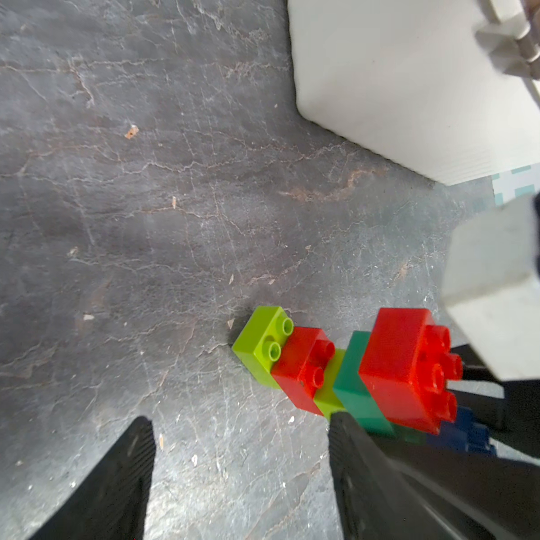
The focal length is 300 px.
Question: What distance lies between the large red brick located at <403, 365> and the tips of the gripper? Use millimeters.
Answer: 62

